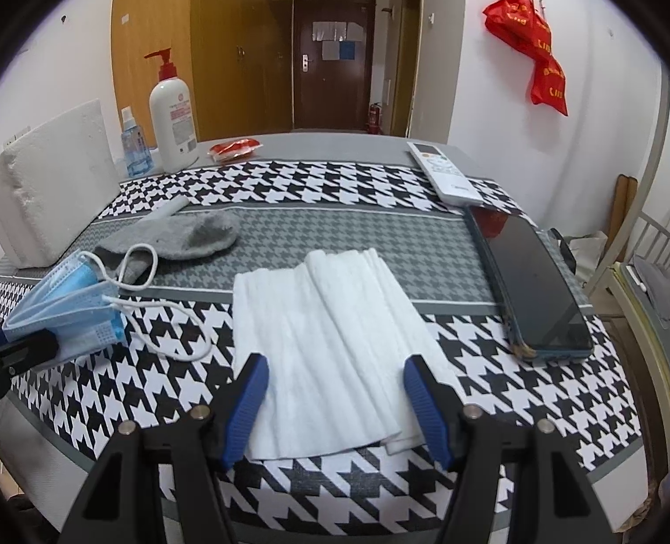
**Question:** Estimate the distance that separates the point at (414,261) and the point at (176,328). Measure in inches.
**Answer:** The distance is about 6.4 inches.

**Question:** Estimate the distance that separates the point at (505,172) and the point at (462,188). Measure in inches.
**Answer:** The distance is about 48.5 inches.

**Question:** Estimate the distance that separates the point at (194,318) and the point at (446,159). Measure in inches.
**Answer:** The distance is about 13.3 inches.

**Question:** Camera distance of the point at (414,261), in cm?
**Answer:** Maybe 18.5 centimetres.

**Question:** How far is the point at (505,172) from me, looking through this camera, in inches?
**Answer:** It's 44.1 inches away.

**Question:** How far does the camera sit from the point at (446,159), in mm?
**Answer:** I'd estimate 314 millimetres.

